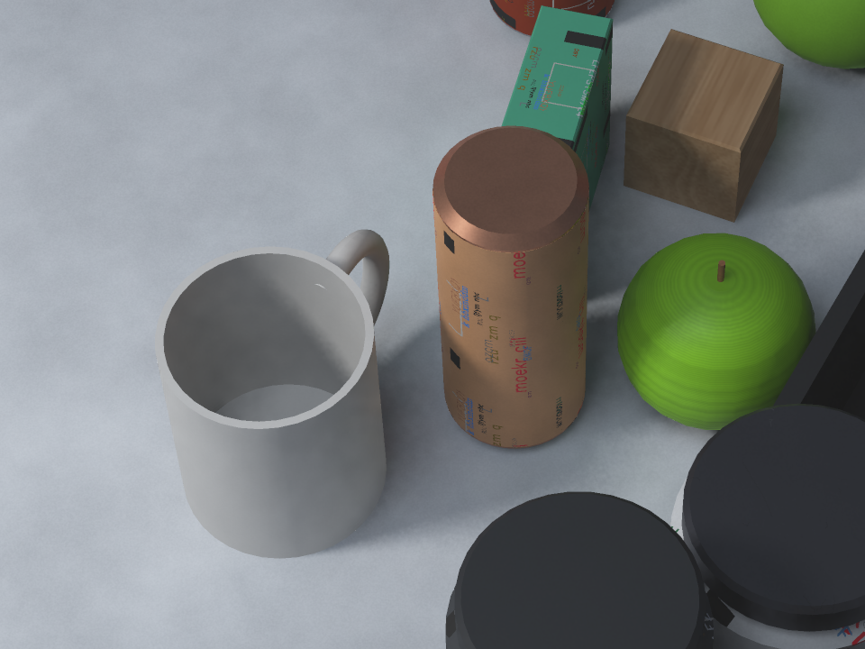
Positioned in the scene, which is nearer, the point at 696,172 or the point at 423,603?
the point at 423,603

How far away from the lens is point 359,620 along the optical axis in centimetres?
100.2

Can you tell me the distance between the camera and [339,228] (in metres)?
1.10

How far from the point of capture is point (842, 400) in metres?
1.03

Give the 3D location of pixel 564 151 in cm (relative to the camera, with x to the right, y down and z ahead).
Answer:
(4.5, -5.9, 94.8)

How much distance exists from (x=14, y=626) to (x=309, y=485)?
0.12 m

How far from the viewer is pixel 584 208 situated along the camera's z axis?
94.0 centimetres

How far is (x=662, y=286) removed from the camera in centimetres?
100.3

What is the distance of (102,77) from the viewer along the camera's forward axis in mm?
1147

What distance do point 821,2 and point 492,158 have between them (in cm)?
20.1

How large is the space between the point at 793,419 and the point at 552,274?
0.10m

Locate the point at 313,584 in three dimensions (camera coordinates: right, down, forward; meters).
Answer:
(-0.043, 0.094, 1.011)

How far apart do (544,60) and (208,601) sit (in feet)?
0.77

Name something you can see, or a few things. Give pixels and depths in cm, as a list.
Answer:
- block (702, 124): 106.3 cm

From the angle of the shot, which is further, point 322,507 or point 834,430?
point 322,507

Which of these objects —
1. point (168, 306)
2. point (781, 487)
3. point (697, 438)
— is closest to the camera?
point (781, 487)

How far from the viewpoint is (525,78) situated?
1.04m

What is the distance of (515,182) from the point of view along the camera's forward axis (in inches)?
37.08
